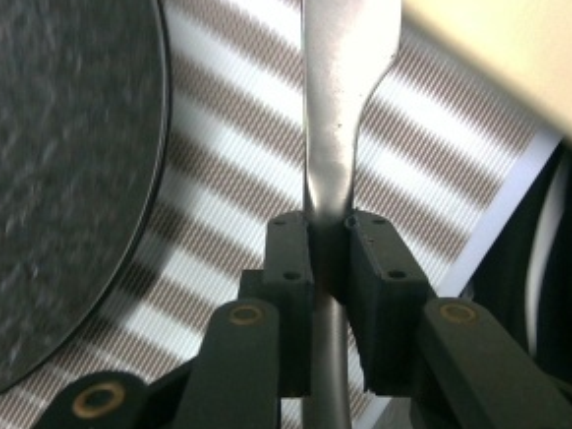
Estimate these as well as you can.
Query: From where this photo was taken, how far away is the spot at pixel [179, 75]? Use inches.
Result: 5.8 inches
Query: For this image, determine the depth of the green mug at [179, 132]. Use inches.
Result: Not in this picture
